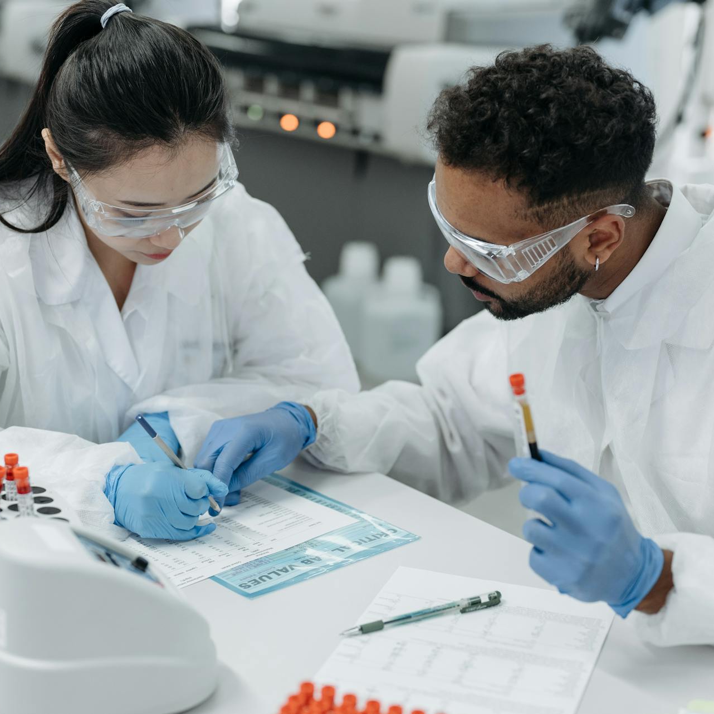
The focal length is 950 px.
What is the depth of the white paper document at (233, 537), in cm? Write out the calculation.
Opposite edges: (125, 543), (355, 520)
Real size: about 29.5 cm
Apparent size = sqrt((355 - 125)^2 + (543 - 520)^2) = 231 px
Distance from the camera = focal length * real size / apparent size = 950 * 29.5 / 231 = 121.3 cm
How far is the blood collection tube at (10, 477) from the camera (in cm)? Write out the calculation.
Opposite edges: (11, 452), (11, 500)
Real size: about 5.2 cm
Apparent size = 500 - 452 = 48 px
Distance from the camera = focal length * real size / apparent size = 950 * 5.2 / 48 = 102.9 cm
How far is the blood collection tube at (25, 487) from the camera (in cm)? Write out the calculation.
Opposite edges: (21, 466), (27, 516)
Real size: about 5.4 cm
Apparent size = sqrt((27 - 21)^2 + (516 - 466)^2) = 50 px
Distance from the camera = focal length * real size / apparent size = 950 * 5.4 / 50 = 102.6 cm
